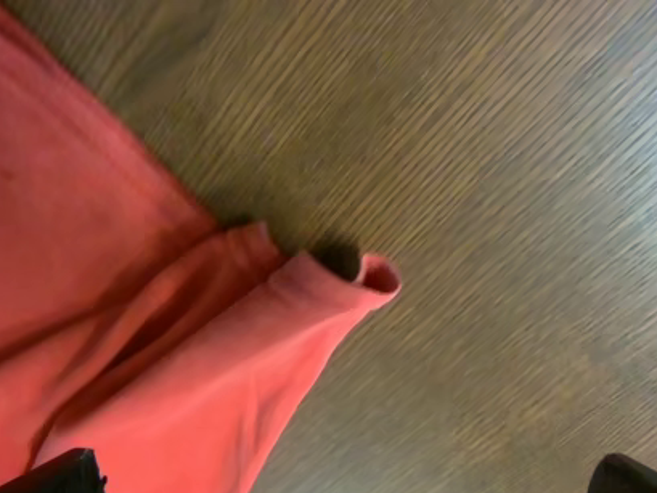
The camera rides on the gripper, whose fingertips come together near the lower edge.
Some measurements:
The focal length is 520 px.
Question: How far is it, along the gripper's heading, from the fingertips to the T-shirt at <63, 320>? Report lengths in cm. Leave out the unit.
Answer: 11.9

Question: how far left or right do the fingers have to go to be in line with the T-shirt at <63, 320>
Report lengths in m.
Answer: left 0.119

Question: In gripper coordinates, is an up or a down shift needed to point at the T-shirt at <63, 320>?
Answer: down

